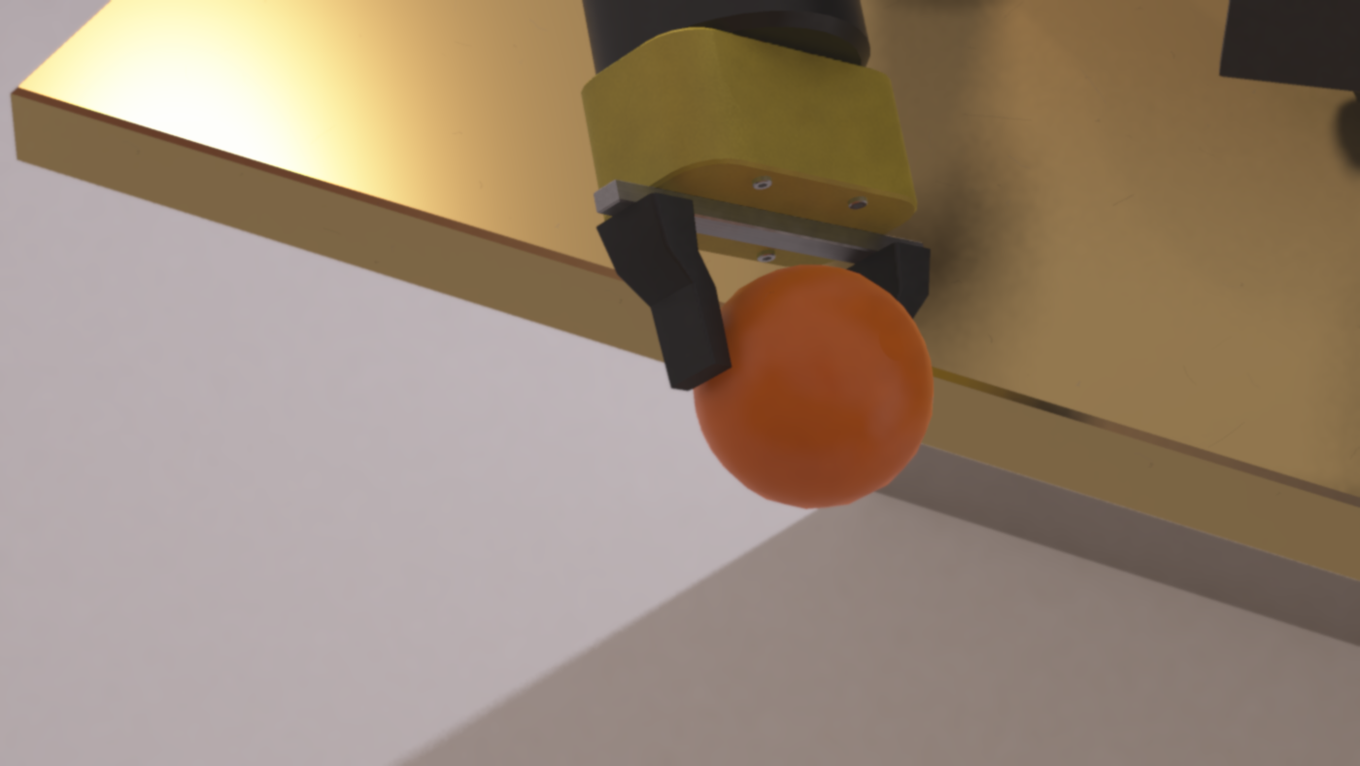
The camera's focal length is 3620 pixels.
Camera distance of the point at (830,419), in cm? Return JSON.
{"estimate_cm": 87.1}

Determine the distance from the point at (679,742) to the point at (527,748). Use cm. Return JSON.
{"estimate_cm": 9.0}

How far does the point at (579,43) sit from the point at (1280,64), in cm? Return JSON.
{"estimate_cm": 25.5}

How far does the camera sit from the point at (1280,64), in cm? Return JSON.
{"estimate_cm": 103.6}

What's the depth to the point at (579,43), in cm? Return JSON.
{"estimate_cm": 118.7}

